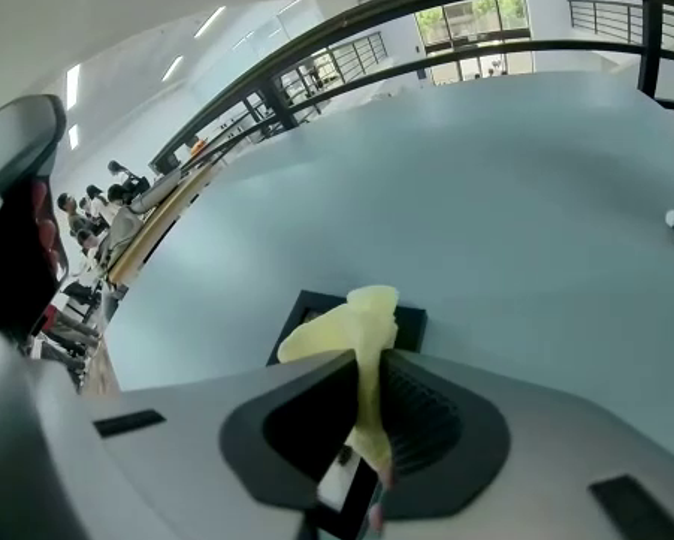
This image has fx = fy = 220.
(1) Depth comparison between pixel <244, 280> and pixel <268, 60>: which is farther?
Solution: pixel <268, 60>
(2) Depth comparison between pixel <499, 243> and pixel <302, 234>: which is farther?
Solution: pixel <302, 234>
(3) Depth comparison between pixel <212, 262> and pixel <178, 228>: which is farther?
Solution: pixel <178, 228>
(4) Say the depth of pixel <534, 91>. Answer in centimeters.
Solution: 23 cm
